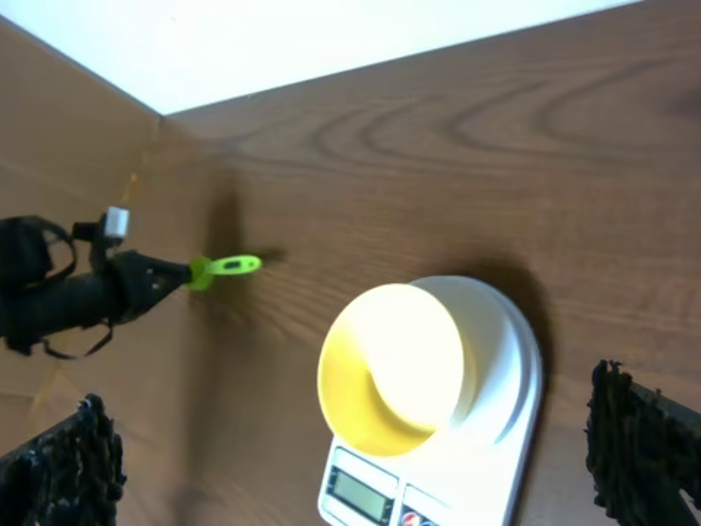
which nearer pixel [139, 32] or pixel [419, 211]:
Pixel [419, 211].
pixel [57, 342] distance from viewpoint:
886 millimeters.
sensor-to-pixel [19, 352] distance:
461 millimeters.
